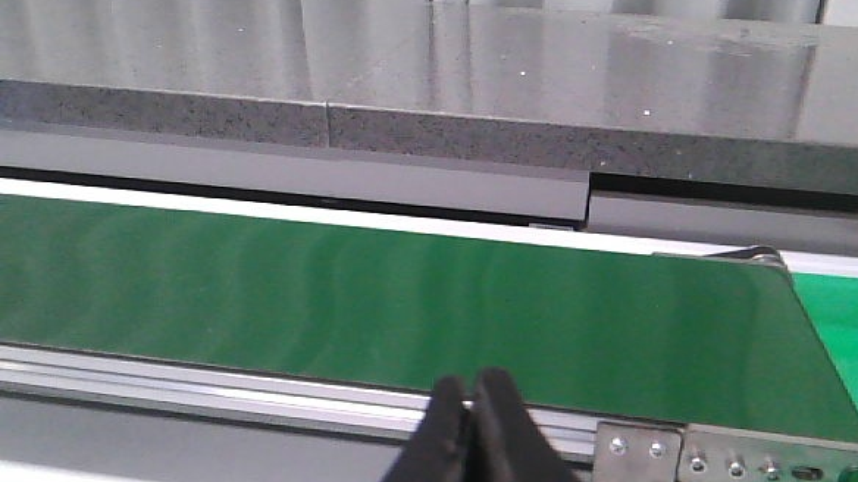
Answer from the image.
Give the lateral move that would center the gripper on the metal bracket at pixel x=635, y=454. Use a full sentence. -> Taken left-right from the claw, the metal bracket at pixel x=635, y=454 is located 6.6 cm to the right.
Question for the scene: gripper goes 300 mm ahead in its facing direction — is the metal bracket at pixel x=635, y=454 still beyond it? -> No
